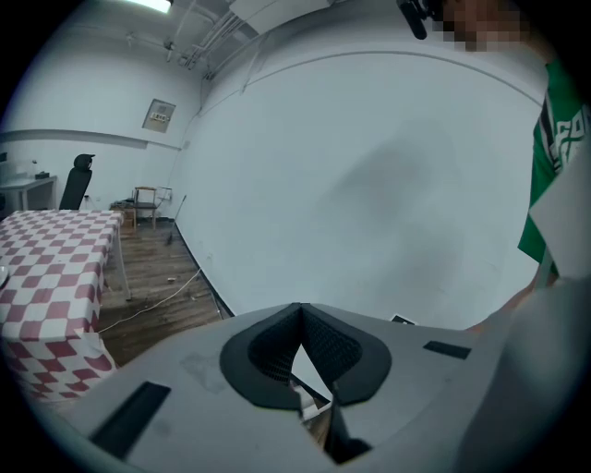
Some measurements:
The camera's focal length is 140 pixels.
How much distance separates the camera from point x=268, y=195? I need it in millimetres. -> approx. 776 mm
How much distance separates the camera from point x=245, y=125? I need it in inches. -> approx. 36.3 in
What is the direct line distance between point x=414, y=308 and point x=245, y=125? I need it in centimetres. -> approx. 155.2 cm
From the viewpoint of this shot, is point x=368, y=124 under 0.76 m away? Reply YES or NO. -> YES
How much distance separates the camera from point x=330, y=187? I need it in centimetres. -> approx. 57.8 cm
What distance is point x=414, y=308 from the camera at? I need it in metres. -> approx. 0.399 m
